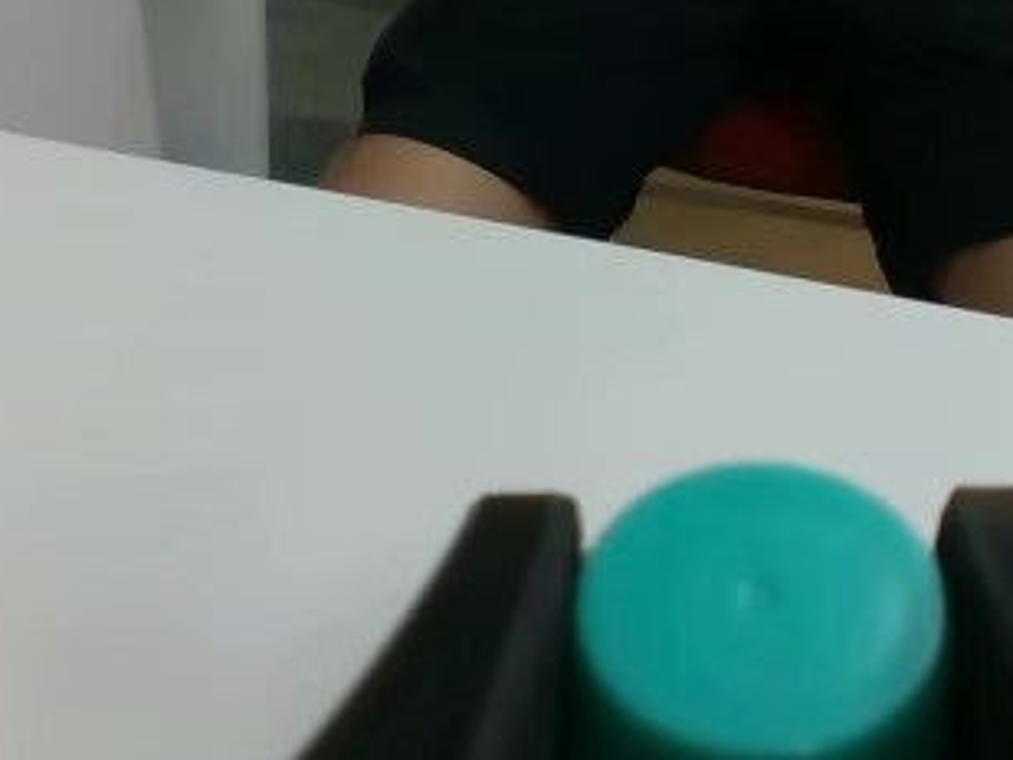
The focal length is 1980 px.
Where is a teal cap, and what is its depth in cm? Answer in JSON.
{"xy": [762, 610], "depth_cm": 10.6}
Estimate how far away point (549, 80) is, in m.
1.099
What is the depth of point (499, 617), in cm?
10.5
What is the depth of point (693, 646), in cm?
10.2
